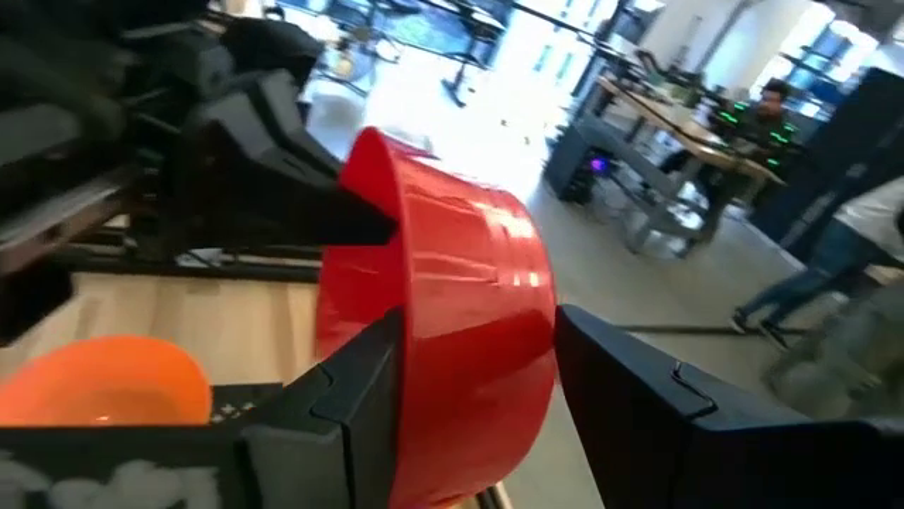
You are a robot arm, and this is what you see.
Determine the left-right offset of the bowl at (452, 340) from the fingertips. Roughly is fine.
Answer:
Left: 1 cm
